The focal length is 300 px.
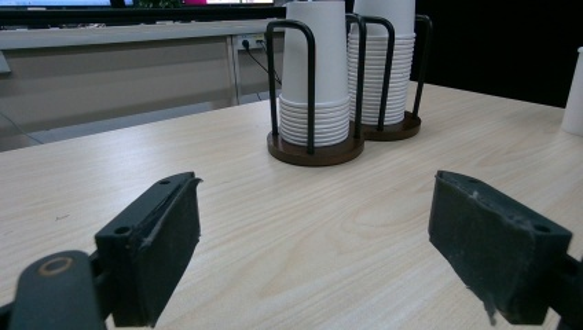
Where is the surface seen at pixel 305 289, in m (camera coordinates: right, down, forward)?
(0.008, 0.068, 0.163)

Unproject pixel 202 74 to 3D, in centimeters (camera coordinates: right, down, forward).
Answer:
(-45.1, -45.8, 150.8)

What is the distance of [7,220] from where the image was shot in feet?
0.726

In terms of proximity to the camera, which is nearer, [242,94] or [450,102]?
[450,102]

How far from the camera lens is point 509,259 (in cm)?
6.5

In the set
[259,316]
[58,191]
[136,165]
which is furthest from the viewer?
[136,165]

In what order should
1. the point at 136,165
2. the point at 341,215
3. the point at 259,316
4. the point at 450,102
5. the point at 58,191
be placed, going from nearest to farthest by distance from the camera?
1. the point at 259,316
2. the point at 341,215
3. the point at 58,191
4. the point at 136,165
5. the point at 450,102

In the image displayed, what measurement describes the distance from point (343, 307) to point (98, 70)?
1483 millimetres

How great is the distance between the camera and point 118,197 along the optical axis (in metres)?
0.249

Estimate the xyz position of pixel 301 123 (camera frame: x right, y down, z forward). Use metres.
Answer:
(0.010, -0.041, 0.292)

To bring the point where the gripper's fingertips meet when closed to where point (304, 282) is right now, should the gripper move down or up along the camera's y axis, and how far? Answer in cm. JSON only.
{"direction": "down", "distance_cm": 5.8}

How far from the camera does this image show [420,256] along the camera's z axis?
0.183 meters

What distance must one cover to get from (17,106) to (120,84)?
0.378 metres

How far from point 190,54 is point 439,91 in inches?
48.84

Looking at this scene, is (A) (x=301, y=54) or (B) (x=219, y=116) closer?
(A) (x=301, y=54)

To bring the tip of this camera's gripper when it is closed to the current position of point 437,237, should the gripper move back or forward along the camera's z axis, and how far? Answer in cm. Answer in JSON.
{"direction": "back", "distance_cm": 2.2}

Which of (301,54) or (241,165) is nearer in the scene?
(301,54)

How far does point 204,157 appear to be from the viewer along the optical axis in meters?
0.314

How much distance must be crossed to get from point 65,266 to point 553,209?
0.293m

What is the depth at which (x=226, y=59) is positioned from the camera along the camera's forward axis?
1.543 m

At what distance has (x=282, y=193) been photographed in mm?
250

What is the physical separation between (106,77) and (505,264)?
5.082 feet

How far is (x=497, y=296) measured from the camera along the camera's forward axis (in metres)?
0.069

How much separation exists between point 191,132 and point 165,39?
3.920 feet

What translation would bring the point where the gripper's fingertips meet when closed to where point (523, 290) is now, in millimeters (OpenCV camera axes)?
(40, 19, -50)

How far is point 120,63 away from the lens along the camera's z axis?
1.299 m

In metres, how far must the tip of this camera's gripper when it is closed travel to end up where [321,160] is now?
0.173
